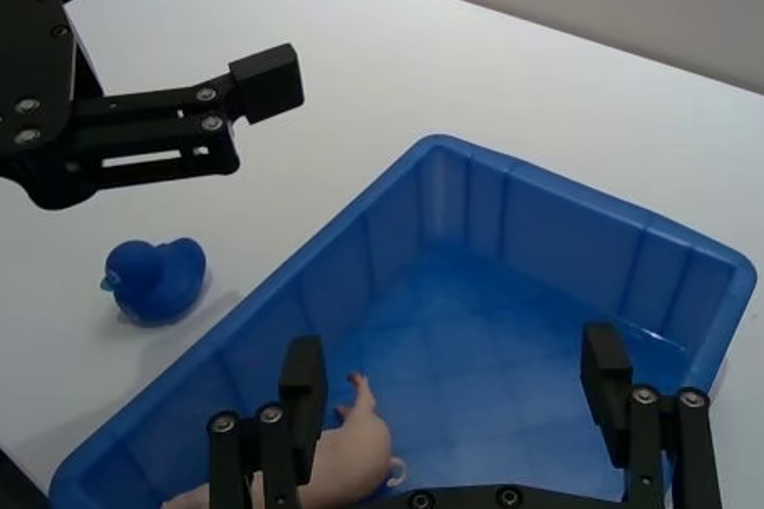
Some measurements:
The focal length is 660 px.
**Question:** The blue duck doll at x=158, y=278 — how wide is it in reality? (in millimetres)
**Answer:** approx. 52 mm

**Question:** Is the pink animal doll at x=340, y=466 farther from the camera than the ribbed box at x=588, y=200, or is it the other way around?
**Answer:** the ribbed box

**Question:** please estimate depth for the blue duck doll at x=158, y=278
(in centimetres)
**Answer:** approx. 34.5 cm

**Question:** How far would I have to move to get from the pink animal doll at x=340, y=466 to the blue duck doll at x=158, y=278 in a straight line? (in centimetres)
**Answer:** approx. 14.9 cm

